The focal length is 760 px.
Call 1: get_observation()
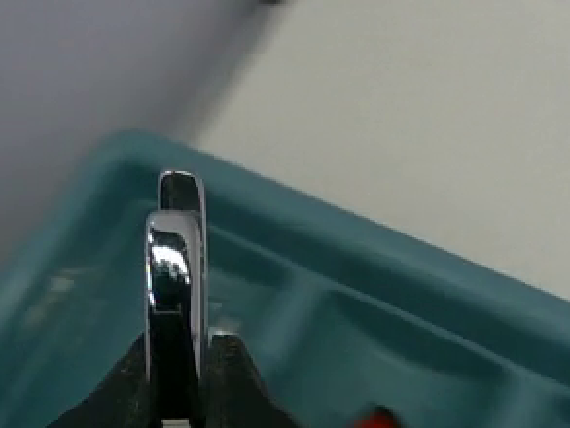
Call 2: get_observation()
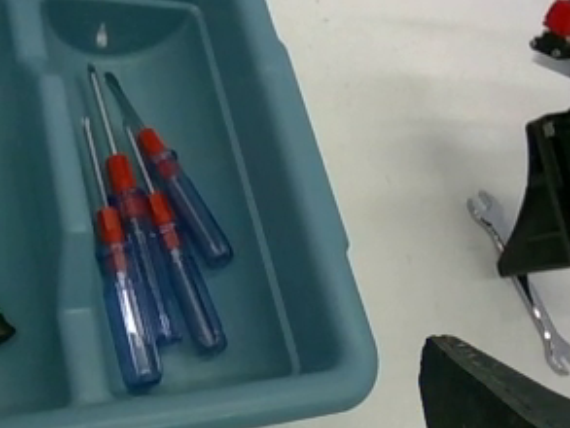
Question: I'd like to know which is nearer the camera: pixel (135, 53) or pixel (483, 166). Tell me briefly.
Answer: Pixel (135, 53) sits closer.

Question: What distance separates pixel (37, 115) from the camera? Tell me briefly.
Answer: It's roughly 0.381 metres from the lens.

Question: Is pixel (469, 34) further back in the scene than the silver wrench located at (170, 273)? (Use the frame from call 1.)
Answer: yes

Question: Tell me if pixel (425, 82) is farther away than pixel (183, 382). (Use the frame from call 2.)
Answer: yes

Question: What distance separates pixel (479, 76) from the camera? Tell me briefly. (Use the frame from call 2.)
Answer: Looks like 0.683 metres.

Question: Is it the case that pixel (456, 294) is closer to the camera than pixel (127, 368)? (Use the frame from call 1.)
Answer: no

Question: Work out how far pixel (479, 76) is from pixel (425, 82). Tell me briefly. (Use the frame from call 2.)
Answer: Just about 0.067 metres.

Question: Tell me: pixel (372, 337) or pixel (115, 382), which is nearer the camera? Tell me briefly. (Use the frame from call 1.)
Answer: The closer one is pixel (115, 382).

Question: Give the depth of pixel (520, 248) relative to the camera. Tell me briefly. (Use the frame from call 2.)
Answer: It's roughly 0.549 metres from the lens.

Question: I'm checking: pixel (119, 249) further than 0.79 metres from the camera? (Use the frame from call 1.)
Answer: no

